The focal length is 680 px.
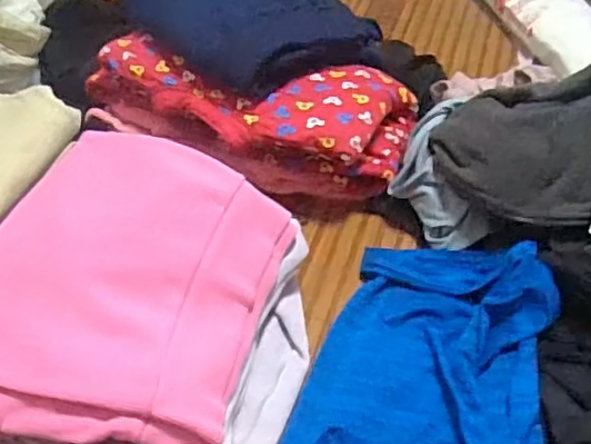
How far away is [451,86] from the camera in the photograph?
0.890 m

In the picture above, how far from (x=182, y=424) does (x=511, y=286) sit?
0.309 m

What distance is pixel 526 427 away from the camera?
0.533 meters

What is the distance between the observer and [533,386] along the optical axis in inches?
21.86

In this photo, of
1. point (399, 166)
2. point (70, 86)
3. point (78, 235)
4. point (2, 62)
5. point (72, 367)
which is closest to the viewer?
point (72, 367)

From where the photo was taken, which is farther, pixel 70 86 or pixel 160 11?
pixel 70 86

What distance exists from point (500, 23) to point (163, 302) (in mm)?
769

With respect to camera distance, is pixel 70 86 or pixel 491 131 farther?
pixel 70 86

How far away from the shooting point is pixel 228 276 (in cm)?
57.7

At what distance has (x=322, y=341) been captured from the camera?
62.7 centimetres

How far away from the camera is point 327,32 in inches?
31.09

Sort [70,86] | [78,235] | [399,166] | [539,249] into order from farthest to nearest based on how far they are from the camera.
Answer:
[70,86] > [399,166] > [539,249] > [78,235]

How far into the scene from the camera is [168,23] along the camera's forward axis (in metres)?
0.814

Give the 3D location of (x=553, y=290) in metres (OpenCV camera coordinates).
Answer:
(0.221, 0.059, 0.602)

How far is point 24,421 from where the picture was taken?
480 mm

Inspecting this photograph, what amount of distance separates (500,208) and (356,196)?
0.171 meters

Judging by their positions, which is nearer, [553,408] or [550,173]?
[553,408]

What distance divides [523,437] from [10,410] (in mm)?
377

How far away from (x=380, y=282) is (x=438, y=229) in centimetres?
8.5

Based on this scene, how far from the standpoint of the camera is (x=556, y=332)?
0.609m

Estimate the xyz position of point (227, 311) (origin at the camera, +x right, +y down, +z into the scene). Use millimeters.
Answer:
(-57, 73, 563)

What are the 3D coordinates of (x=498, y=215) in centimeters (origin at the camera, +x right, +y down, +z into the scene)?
(19.6, -0.7, 67.3)

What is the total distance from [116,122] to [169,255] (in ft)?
1.103
